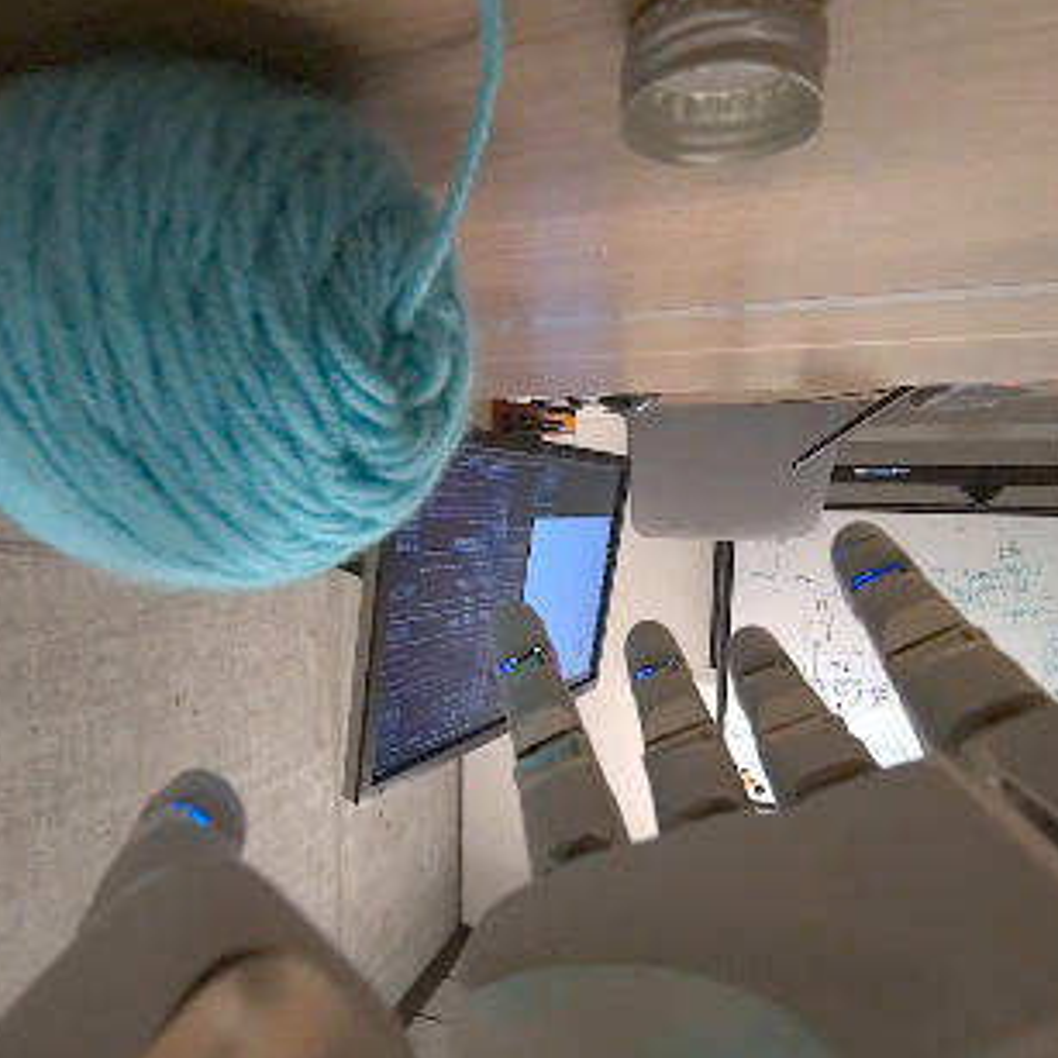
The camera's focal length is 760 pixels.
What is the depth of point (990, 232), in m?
0.248
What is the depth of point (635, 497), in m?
1.792
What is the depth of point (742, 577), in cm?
213.3
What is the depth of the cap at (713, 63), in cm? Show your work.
Actual size ≈ 3.5 cm
Opposite edges: (622, 63), (825, 63)
Size in pixels = 825 − 622 = 203 px
Distance = focal length × actual size / size in pixels = 760 × 3.5 / 203 = 13.1 cm
